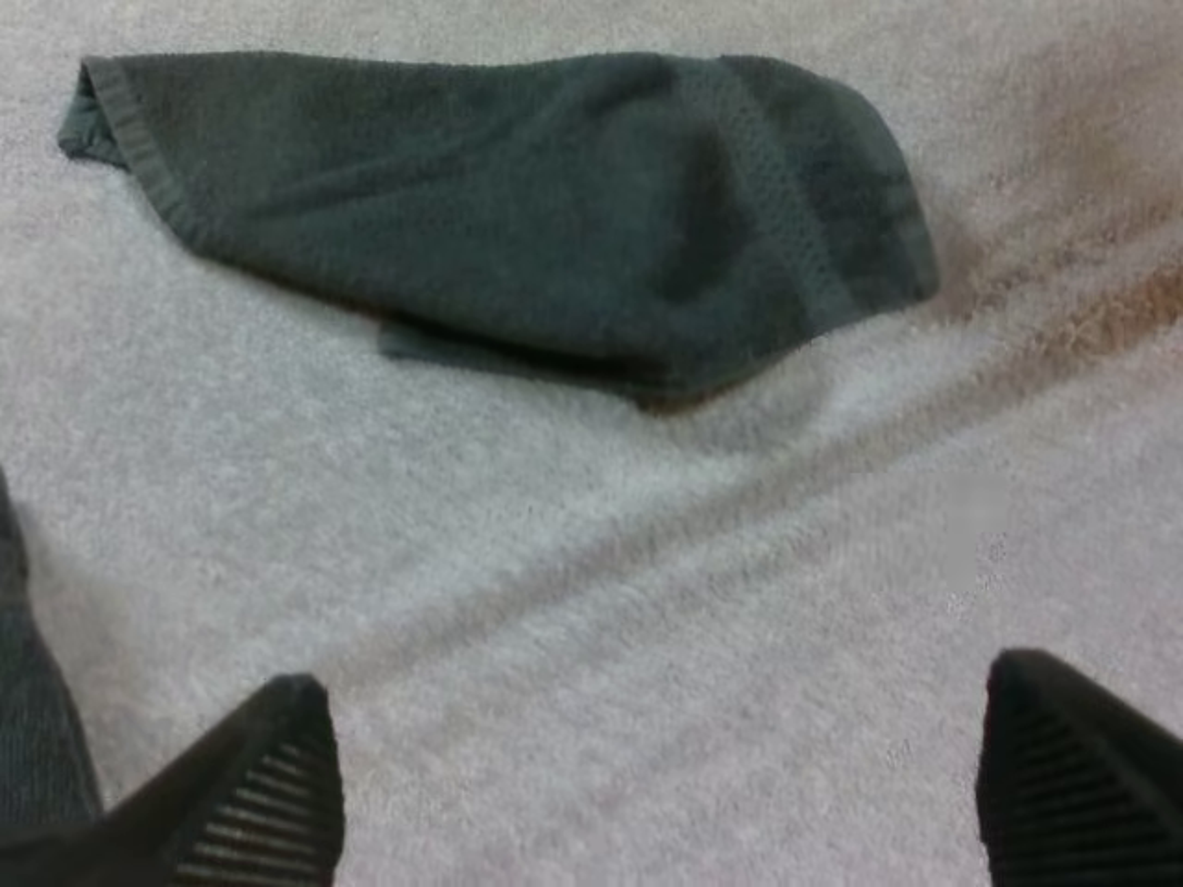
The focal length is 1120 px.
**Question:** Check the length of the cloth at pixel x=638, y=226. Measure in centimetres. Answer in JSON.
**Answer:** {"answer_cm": 29.6}

